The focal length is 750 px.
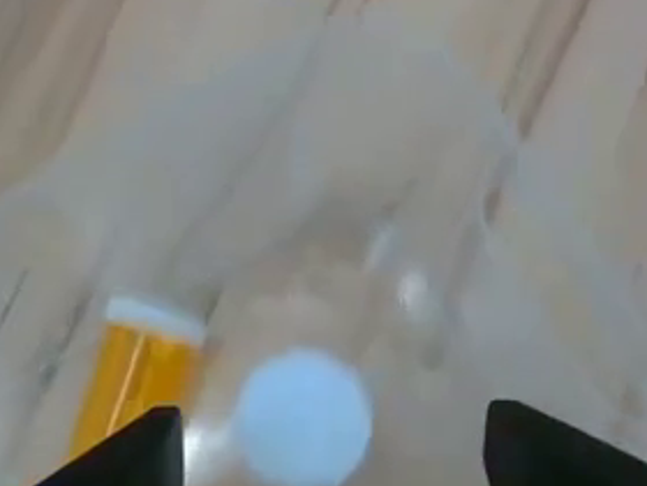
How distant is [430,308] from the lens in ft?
0.705

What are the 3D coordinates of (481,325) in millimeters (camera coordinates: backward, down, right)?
(-214, 23, 44)

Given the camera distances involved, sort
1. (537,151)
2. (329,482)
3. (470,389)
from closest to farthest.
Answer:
(329,482)
(470,389)
(537,151)

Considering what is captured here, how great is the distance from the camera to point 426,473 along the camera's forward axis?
7.95 inches

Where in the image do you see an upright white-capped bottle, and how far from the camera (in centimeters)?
(303, 420), 14.1 centimeters

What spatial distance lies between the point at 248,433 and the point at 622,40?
0.174 m

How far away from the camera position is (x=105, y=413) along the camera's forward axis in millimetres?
181

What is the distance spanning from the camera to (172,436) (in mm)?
93

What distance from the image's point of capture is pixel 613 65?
0.778 ft

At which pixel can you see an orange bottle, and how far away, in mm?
[139,373], 182 mm

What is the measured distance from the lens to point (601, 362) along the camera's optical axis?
21.2cm

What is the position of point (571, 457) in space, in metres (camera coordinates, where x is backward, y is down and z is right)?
(-0.084, 0.024, 0.028)

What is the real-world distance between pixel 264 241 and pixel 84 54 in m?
0.084

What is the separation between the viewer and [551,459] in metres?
0.085

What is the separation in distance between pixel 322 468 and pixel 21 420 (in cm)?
10.7

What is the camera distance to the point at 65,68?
0.767 ft

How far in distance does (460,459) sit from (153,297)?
9.7 cm

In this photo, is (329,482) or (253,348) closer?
(329,482)

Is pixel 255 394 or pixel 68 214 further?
pixel 68 214
